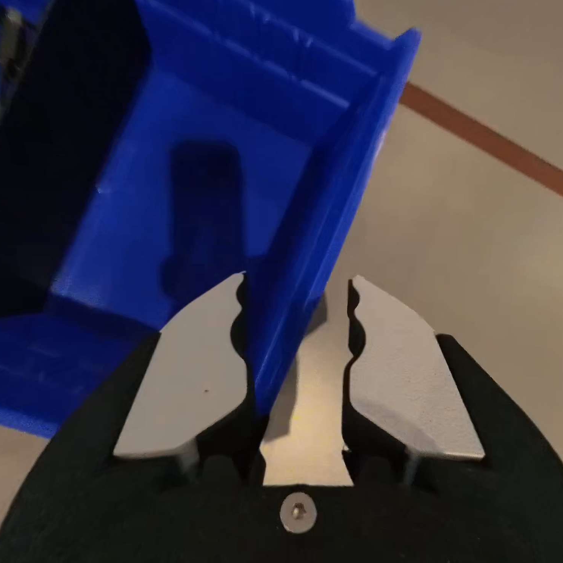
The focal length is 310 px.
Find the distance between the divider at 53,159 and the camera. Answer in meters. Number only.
0.169
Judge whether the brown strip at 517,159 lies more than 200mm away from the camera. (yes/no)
Yes
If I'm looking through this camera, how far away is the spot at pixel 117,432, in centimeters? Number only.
6.4
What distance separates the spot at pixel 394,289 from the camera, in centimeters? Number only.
23.7
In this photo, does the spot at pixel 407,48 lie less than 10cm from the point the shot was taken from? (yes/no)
No
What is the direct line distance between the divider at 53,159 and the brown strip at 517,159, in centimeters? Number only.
33.1
